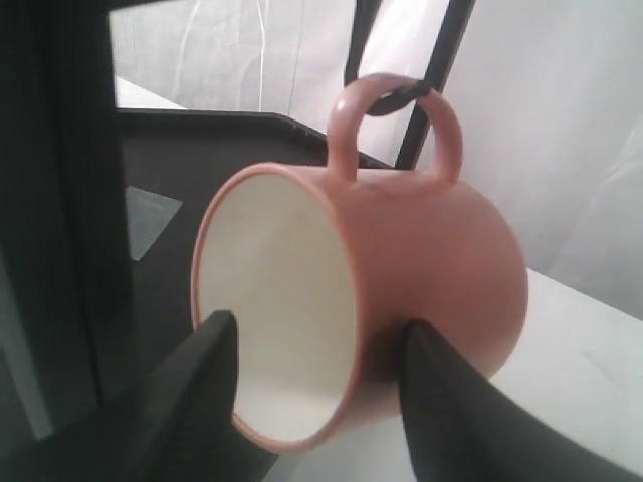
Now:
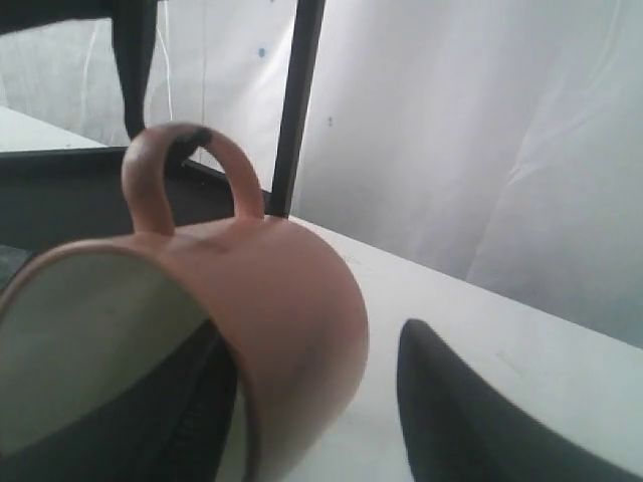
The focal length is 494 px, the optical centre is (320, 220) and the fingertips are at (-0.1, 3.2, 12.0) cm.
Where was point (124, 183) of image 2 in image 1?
[328, 127]
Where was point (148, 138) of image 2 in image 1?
[360, 87]
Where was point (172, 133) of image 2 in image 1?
[387, 83]
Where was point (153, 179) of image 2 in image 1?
[354, 127]
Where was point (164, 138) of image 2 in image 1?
[375, 88]
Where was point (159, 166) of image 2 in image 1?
[360, 116]
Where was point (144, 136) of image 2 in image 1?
[356, 85]
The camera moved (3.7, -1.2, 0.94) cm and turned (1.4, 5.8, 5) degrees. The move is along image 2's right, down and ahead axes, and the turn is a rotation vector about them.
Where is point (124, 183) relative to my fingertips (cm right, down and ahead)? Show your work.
Match in image 1: (328, 127)
Lens distortion: small
Without the rotation = (328, 127) rotated by (-1.4, -5.8, -5) degrees = (270, 141)
Disparity in x = 270 - 124 = 146 px
Pixels from centre = 270 - 320 = -50 px
Depth = (focal length * move right - pixels from centre * move ahead) / disparity = (494 * 3.7 - (-50) * 0.94) / 146 = (1827.8 - (-47)) / 146 = 1874.8 / 146 = 12.8 cm
Right of the camera = (x - centre x) * depth / focal length = (124 - 320) * 12.8 / 494 = -5.1 cm
Down from the camera = (y - centre y) * depth / focal length = (183 - 220) * 12.8 / 494 = -1.0 cm
Offset = (right, down, depth) - fingertips = (-5.1, -1.0, 12.8) - (-0.1, 3.2, 12.0) = (-5.0, -4.2, 0.8) cm
Would the fingertips close on that exact spot? no
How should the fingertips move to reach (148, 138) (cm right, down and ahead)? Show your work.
Match in image 1: (360, 87)
Lens distortion: small
Without the rotation = (360, 87) rotated by (-1.4, -5.8, -5) degrees = (299, 99)
Disparity in x = 299 - 148 = 151 px
Pixels from centre = 299 - 320 = -21 px
Depth = (focal length * move right - pixels from centre * move ahead) / disparity = (494 * 3.7 - (-21) * 0.94) / 151 = (1827.8 - (-19.74)) / 151 = 1847.54 / 151 = 12.2 cm
Right of the camera = (x - centre x) * depth / focal length = (148 - 320) * 12.2 / 494 = -4.2 cm
Down from the camera = (y - centre y) * depth / focal length = (138 - 220) * 12.2 / 494 = -2.0 cm
Offset = (right, down, depth) - fingertips = (-4.2, -2.0, 12.2) - (-0.1, 3.2, 12.0) = (-4.1, -5.2, 0.2) cm
Would the fingertips close on that exact spot? no
